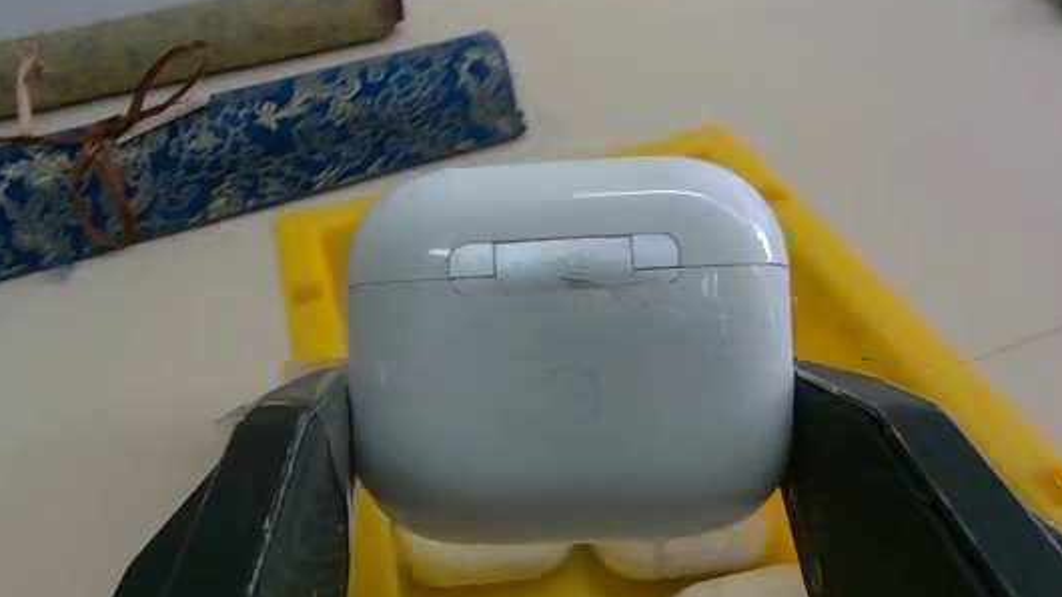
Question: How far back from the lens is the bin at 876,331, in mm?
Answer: The estimated depth of the bin at 876,331 from the camera is 157 millimeters.

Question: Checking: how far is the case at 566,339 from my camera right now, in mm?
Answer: The case at 566,339 sits 87 millimeters from the camera.

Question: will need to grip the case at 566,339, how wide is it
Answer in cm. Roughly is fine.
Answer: From the image, the width of the case at 566,339 is estimated at 5 centimeters.

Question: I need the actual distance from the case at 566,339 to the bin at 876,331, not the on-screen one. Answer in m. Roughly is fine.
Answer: The actual distance between the case at 566,339 and the bin at 876,331 is close to 0.10 meters.

